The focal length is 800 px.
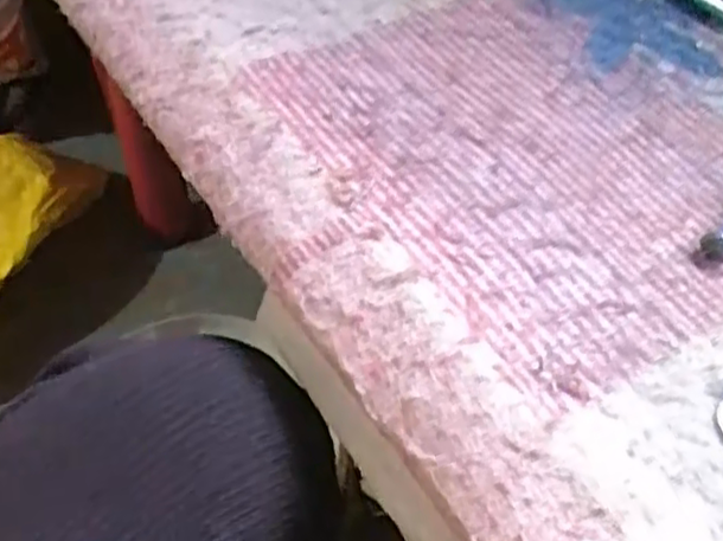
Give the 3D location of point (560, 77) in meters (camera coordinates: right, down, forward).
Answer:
(0.086, -0.083, 0.348)

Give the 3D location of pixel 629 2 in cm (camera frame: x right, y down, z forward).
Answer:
(12.6, -12.6, 37.9)

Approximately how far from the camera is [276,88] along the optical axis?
12.96 inches

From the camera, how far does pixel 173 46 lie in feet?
1.080

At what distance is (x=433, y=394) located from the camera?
250 mm

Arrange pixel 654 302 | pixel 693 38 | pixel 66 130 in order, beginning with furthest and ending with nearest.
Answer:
pixel 66 130 → pixel 693 38 → pixel 654 302

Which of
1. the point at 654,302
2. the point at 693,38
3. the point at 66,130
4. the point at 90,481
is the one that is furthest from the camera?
the point at 66,130

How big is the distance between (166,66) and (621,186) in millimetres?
187

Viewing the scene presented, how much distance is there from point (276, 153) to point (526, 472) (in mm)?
149

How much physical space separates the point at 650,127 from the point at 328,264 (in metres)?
0.154

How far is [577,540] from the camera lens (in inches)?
8.93

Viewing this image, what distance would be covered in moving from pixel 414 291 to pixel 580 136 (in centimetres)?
11.4

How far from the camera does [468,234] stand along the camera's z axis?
289mm

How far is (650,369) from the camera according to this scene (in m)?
0.265

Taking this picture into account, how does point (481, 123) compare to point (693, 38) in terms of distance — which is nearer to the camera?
point (481, 123)

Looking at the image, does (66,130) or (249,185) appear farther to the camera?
(66,130)

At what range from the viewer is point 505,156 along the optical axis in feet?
1.043

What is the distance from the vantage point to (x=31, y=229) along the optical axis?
74.7cm

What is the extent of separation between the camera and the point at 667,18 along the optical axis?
1.229 ft

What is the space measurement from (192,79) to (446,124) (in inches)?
4.07

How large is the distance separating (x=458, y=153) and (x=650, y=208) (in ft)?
0.251

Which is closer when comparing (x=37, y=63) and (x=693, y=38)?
(x=693, y=38)

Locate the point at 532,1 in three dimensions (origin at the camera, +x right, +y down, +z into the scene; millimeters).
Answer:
(80, -126, 378)
